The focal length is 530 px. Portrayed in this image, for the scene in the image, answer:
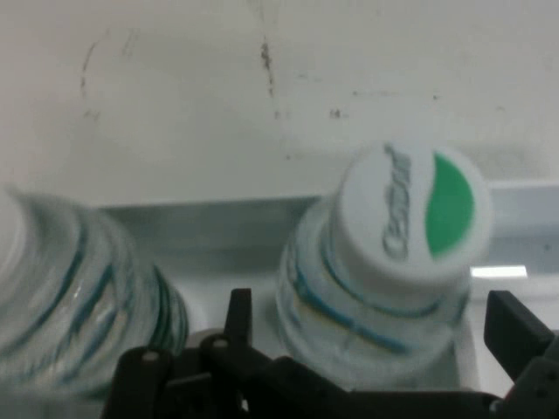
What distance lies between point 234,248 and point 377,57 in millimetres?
177

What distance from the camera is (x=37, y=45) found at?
0.366 meters

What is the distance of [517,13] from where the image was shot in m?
0.396

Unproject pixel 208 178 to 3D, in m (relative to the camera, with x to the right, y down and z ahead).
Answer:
(-0.045, -0.019, 0.334)

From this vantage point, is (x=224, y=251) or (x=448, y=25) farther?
(x=448, y=25)

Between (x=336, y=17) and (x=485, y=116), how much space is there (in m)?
0.127

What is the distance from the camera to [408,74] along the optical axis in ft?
1.216

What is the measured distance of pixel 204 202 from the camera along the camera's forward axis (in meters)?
0.257

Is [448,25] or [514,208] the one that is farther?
[448,25]

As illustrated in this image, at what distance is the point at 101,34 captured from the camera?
0.371 metres

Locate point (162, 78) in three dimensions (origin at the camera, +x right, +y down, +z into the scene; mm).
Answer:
(-80, -88, 360)

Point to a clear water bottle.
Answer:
[380, 279]

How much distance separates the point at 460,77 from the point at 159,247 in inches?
9.34

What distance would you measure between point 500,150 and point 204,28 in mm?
219

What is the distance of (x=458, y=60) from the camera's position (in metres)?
0.378

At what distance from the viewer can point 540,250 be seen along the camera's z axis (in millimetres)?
313

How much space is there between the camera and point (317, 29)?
1.252 feet
